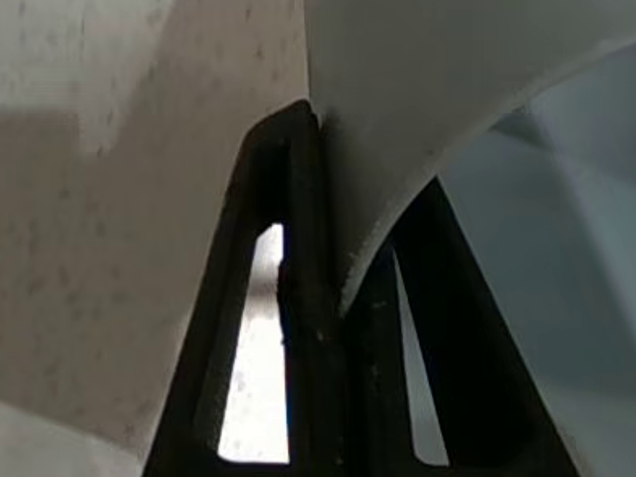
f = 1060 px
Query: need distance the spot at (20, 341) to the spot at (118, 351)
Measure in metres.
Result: About 0.032 meters, straight-line.
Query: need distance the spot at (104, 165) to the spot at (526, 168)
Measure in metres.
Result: About 0.165 meters, straight-line.
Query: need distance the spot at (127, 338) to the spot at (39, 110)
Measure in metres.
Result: About 0.078 meters, straight-line.
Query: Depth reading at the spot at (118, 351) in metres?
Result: I'd say 0.336 meters.
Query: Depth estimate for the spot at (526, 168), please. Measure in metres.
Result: The depth is 0.188 meters.
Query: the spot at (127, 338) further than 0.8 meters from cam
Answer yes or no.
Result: No.
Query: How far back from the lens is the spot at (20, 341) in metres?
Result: The camera is 0.333 meters from the spot at (20, 341).
